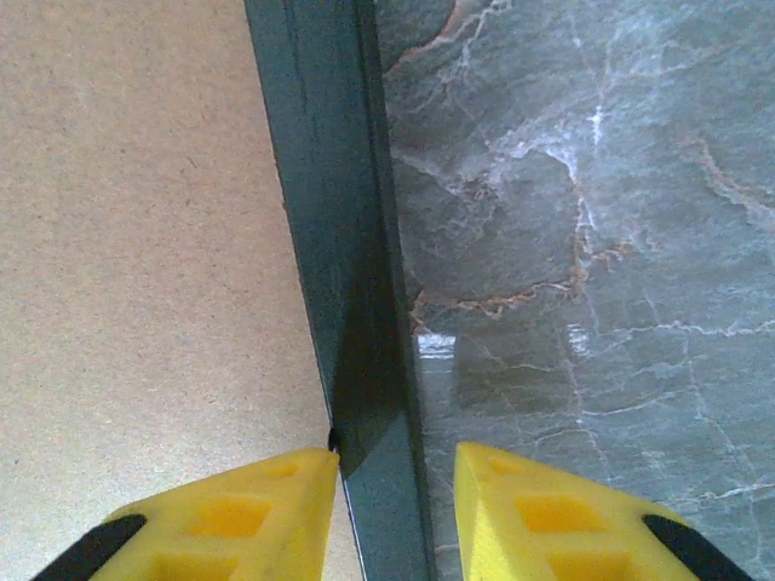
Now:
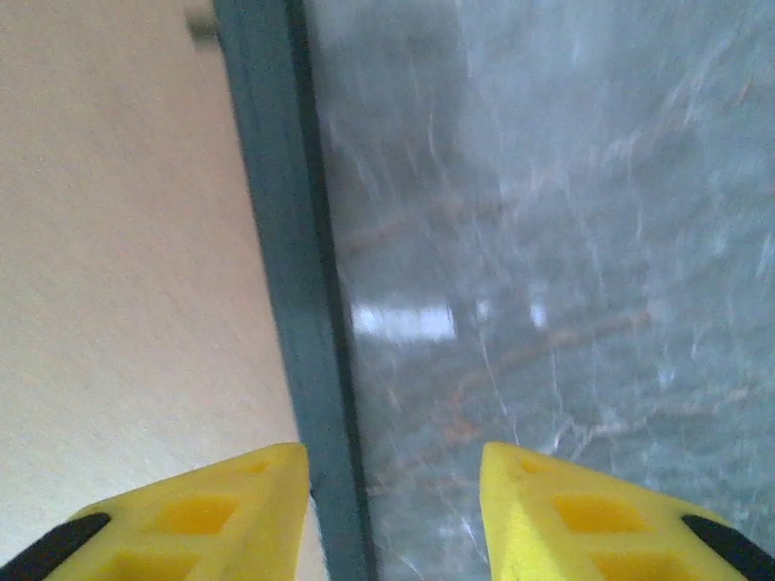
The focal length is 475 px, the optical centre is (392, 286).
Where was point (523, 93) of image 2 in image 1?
[638, 445]
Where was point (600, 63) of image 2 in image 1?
[726, 424]
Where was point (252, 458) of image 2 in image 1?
on the gripper
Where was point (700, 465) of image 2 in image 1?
out of view
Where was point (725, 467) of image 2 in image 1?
out of view
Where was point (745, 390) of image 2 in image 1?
out of view
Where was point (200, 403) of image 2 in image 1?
out of view
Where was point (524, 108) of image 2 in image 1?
[638, 456]
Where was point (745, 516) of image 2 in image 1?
out of view
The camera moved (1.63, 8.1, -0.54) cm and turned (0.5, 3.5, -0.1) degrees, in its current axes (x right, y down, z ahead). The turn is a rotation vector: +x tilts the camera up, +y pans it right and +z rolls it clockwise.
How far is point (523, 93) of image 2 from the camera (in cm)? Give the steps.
In image 1: (638, 445)
Lens distortion: small
With the camera's turn undone = (638, 445) rotated by (-0.5, -3.5, 0.1) degrees = (603, 445)
Shift in y = 445 - 93 = 352 px
Pixels from centre = 445 - 286 = 159 px
Depth = (focal length · move down - pixels from centre · move ahead) / shift = (475 · 8.1 - 159 · (-0.54)) / 352 = (3847.5 - (-85.86)) / 352 = 3933.36 / 352 = 11.2 cm
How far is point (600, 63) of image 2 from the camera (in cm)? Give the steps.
In image 1: (726, 424)
Lens distortion: small
With the camera's turn undone = (726, 424) rotated by (-0.5, -3.5, 0.1) degrees = (685, 423)
Shift in y = 423 - 63 = 360 px
Pixels from centre = 423 - 286 = 137 px
Depth = (focal length · move down - pixels from centre · move ahead) / shift = (475 · 8.1 - 137 · (-0.54)) / 360 = (3847.5 - (-73.98)) / 360 = 3921.48 / 360 = 10.9 cm
